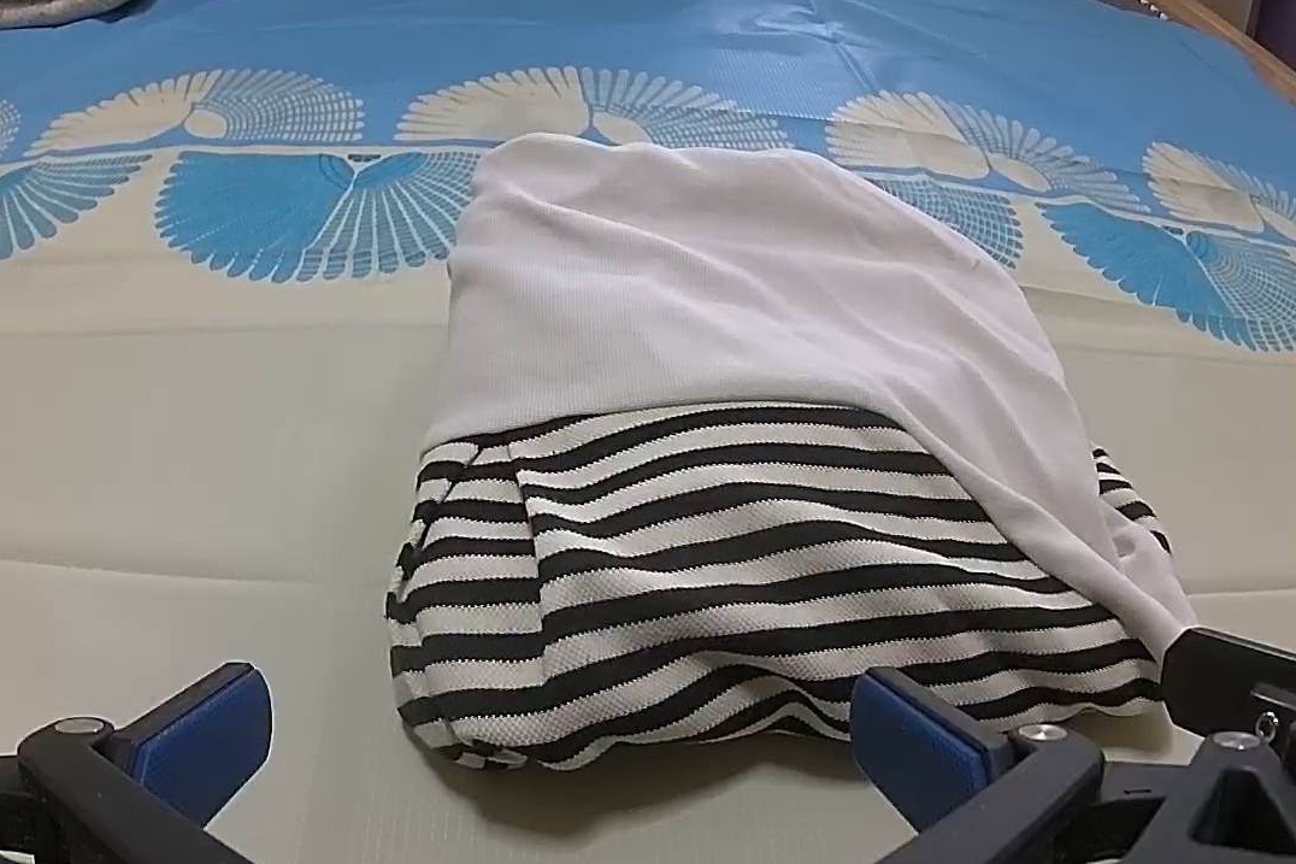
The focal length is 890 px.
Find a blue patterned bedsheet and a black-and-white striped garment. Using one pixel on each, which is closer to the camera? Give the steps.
Blue patterned bedsheet: at (316, 125), depth ≈ 57.8 cm
Black-and-white striped garment: at (684, 571), depth ≈ 24.0 cm
Comparison: 24.0 < 57.8
Answer: black-and-white striped garment
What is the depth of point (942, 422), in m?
0.291
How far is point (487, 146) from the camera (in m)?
0.561
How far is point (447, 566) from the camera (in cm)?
24.6
